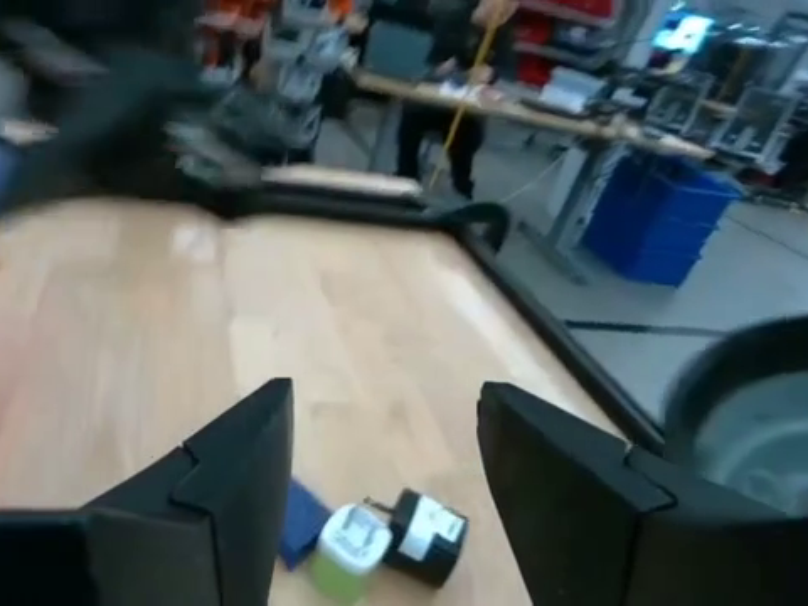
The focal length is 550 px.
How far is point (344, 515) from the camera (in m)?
0.265
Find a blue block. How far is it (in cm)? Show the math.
Position in the image: (307, 514)
Opposite edges: (300, 563), (310, 493)
Span in pixels = √((310 - 300)² + (563 - 493)²) = 71 px
Physical span ≈ 3.5 cm
Depth = focal length · physical span / span in pixels = 550 · 3.5 / 71 = 27.1 cm
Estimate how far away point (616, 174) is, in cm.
289.8
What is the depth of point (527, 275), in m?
2.663
